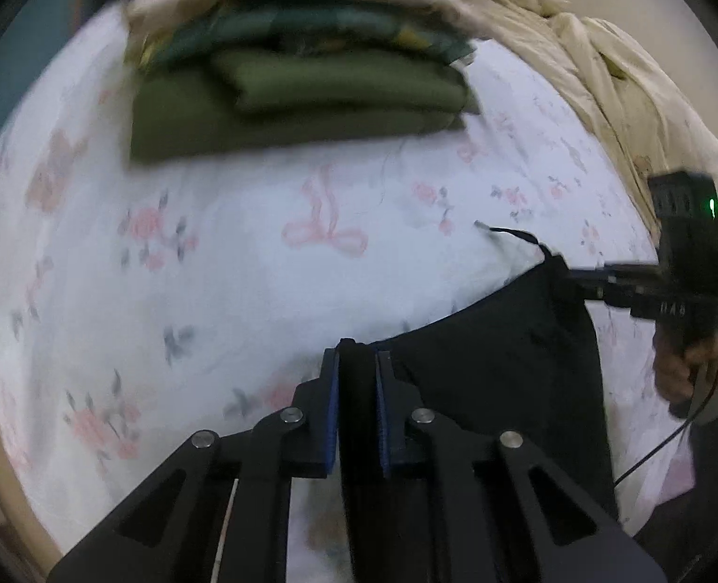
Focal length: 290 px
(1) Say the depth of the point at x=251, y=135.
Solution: Around 15.3 cm
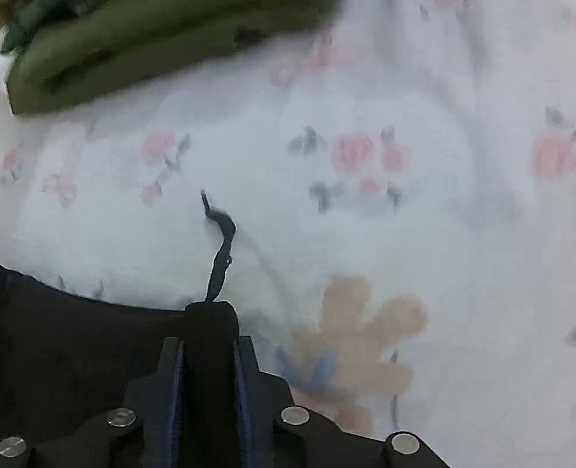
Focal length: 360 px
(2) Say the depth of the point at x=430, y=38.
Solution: Around 13.7 cm
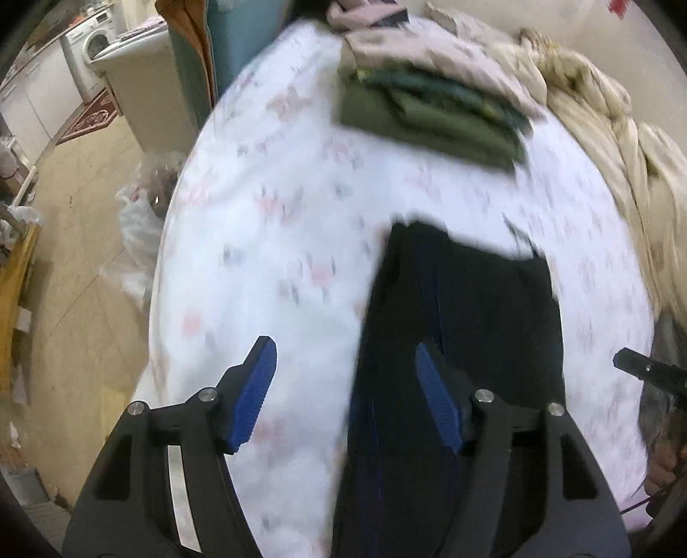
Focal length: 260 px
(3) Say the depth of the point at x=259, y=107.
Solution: Around 29.3 cm
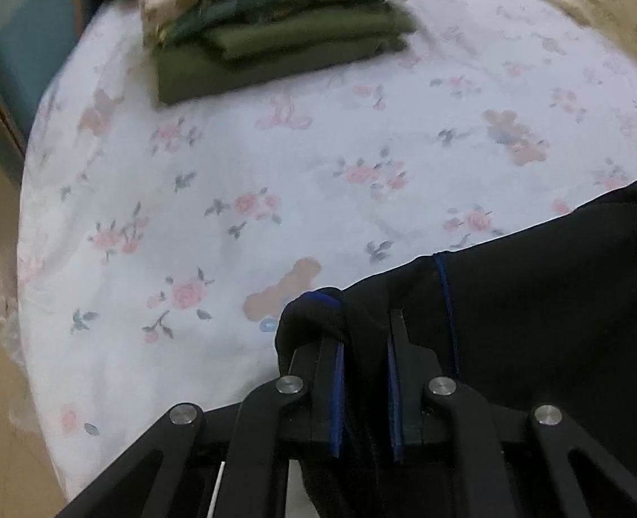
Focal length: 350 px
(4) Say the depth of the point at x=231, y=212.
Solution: Around 23.0 cm
